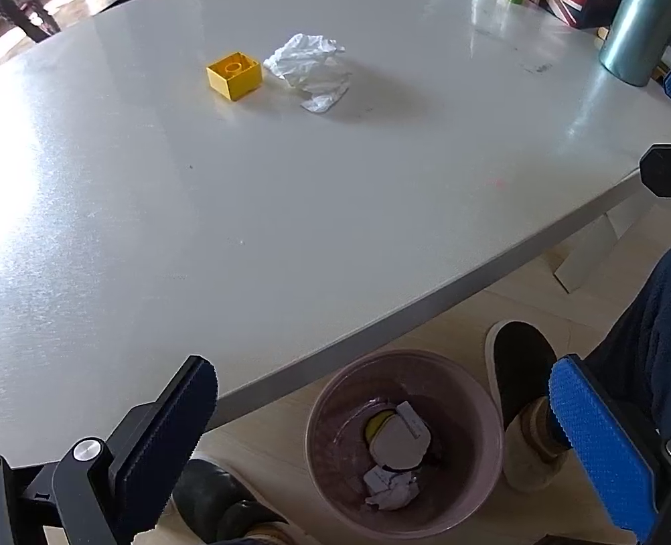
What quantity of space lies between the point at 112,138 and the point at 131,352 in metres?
0.180

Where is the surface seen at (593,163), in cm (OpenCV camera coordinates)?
(19.4, -8.2, 25.9)

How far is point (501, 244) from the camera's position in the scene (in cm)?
22.6

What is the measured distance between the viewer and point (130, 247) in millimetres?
230

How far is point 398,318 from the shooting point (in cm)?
21.4

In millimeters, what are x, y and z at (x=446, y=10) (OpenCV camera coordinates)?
(115, -288, 374)

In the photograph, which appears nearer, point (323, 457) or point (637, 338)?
point (637, 338)

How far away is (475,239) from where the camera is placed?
0.228 meters

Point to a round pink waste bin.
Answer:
(470,472)

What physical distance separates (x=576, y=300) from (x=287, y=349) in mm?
686

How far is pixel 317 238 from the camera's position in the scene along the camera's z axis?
23.0cm

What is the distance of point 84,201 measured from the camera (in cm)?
24.9

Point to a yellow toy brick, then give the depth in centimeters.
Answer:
(236,75), 27.3 centimeters

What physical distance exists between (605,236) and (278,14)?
603mm

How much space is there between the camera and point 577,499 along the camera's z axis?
51.4cm

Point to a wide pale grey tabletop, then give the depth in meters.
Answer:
(259, 224), 0.235 meters

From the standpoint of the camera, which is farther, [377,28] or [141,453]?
[377,28]

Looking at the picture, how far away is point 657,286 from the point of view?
0.767 ft

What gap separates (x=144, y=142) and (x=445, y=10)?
0.339m

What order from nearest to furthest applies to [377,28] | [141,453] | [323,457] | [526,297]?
1. [141,453]
2. [377,28]
3. [323,457]
4. [526,297]

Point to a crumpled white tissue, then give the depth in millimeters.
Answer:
(313, 70), 268 millimeters
